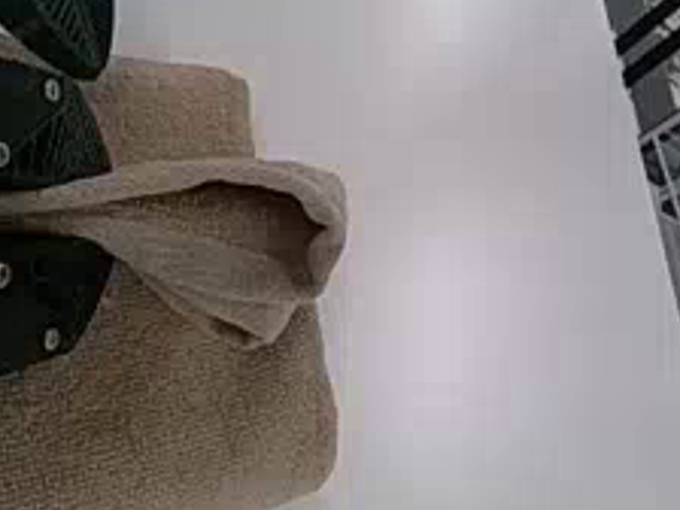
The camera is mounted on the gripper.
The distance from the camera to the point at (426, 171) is 41.9cm.
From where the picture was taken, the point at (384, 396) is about 32.3cm away.
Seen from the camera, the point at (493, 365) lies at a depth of 37.3cm.
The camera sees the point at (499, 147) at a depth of 47.6cm.
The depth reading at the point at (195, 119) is 30.4cm.
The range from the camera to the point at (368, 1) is 47.4cm.
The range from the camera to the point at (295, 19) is 41.9cm.
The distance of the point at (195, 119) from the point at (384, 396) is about 15.9cm.
